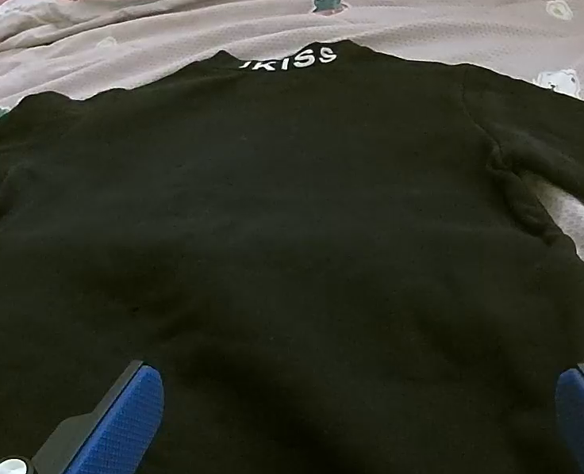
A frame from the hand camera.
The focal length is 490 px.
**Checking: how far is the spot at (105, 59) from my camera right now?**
551 millimetres

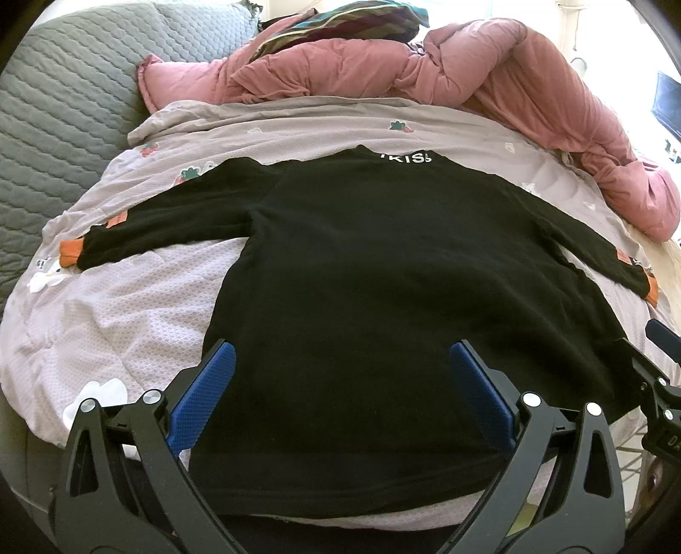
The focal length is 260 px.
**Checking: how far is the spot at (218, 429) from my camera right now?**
132 millimetres

